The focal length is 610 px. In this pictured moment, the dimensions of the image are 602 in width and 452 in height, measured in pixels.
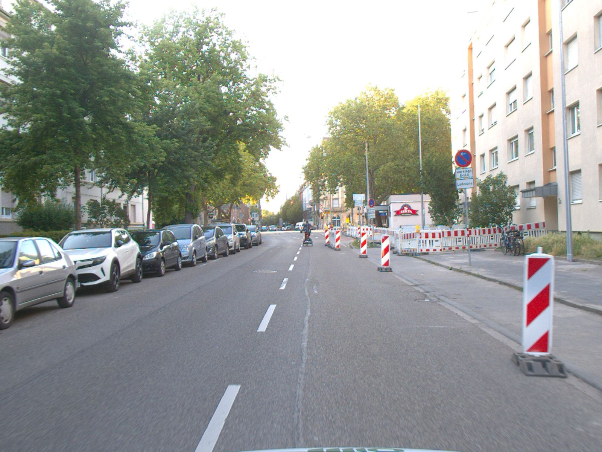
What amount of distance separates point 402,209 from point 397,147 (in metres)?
9.86

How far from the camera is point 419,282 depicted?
1601 centimetres

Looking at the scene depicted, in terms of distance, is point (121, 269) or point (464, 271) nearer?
point (121, 269)

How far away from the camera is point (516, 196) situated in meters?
34.1

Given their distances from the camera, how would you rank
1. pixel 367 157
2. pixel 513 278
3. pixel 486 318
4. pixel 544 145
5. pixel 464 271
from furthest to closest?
pixel 367 157 > pixel 544 145 > pixel 464 271 > pixel 513 278 > pixel 486 318

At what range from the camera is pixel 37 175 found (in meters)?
24.6

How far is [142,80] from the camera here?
2186 centimetres

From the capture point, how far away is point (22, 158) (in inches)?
922

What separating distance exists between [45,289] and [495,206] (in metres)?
26.3

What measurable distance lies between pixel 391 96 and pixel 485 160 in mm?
37499

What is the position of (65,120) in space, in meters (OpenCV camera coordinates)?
(-8.40, -3.57, 21.99)

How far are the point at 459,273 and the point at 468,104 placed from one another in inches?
1315

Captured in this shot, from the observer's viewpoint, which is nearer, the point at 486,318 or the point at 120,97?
the point at 486,318

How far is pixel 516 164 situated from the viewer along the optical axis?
35.3 m

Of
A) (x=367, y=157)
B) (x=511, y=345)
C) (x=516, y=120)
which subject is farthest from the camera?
(x=367, y=157)

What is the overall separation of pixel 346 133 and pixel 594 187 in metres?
51.7

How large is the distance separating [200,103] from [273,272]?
84.5ft

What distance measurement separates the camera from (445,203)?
1669 inches

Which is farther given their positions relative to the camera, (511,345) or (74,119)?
(74,119)

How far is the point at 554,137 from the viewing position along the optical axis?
29.5 m

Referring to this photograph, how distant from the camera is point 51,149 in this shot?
24.5m

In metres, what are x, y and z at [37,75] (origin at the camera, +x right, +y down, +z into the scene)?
(-9.25, -5.04, 21.64)

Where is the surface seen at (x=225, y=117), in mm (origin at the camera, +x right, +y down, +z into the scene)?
(-5526, -7615, 45006)
